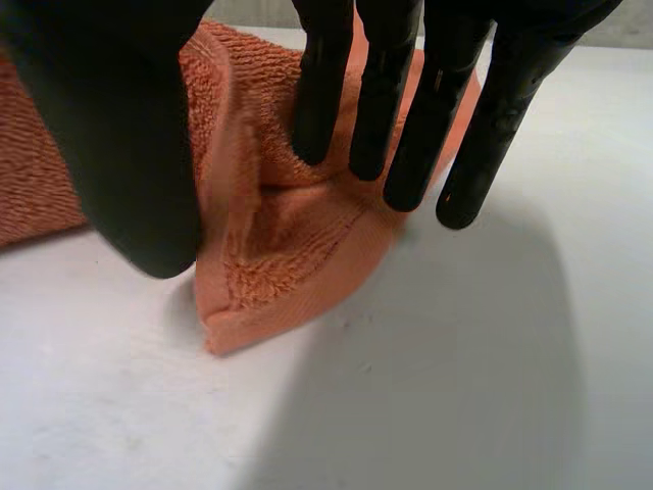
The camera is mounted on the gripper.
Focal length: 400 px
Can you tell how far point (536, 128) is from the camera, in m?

It's about 0.242 m away.

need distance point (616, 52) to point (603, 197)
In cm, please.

The distance is about 41.5 cm.

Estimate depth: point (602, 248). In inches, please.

5.7 in from the camera.

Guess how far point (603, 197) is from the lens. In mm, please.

Close to 173 mm.

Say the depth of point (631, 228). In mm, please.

154 mm, roughly.

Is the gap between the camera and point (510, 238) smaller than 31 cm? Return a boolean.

true

